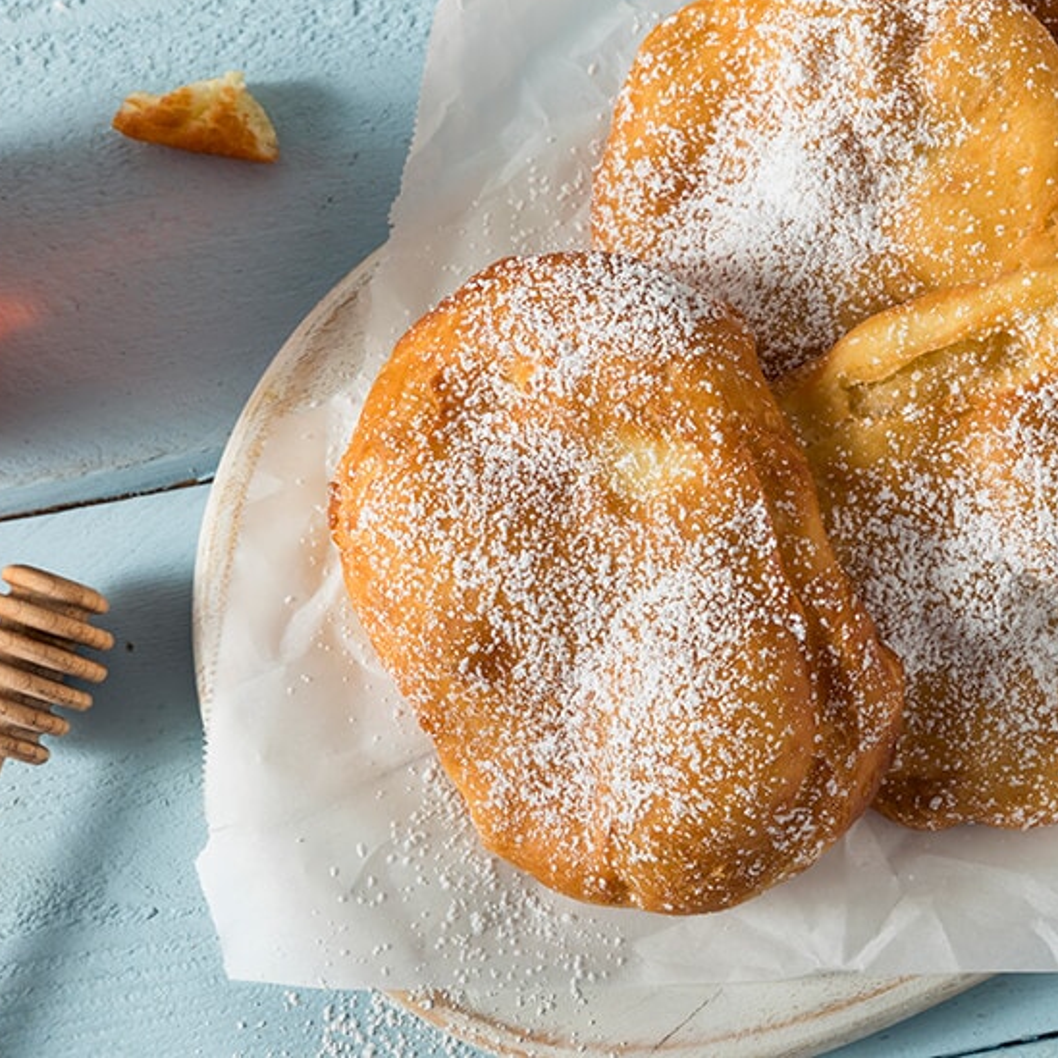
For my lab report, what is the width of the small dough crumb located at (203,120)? roughly 1.4 cm
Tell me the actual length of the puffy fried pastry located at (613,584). roughly 11.0 cm
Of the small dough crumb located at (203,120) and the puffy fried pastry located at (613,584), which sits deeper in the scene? the small dough crumb
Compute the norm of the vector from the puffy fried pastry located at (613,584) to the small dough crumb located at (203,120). roughly 15.2 cm
